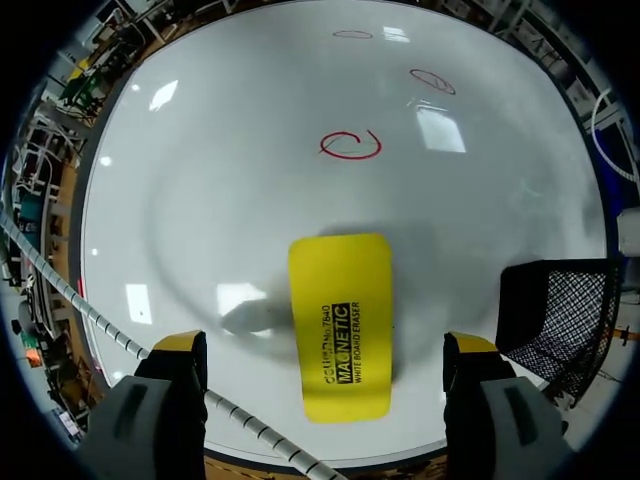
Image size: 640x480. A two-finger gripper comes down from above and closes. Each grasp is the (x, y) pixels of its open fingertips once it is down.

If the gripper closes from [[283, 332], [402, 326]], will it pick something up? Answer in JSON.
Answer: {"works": true}

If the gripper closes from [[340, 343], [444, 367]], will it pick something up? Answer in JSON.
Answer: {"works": false, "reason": "finger_hits_object"}

